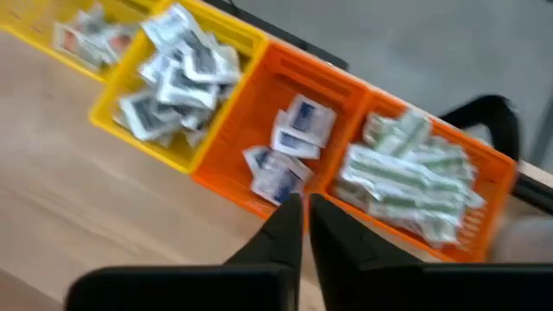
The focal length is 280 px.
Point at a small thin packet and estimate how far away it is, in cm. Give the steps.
Location: (309, 121)
Opposite edges: (287, 111), (331, 129)
Size in the image = √((331 - 287)² + (129 - 111)²) = 48 px
Actual size ≈ 5.2 cm
Depth = focal length · actual size / size in the image = 280 · 5.2 / 48 = 30.3 cm
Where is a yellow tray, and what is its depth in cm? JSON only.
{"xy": [235, 33], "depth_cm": 28.2}
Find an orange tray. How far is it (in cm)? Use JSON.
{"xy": [290, 73], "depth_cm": 29.6}
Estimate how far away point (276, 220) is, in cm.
8.0
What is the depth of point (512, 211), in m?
0.30
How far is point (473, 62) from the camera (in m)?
1.21
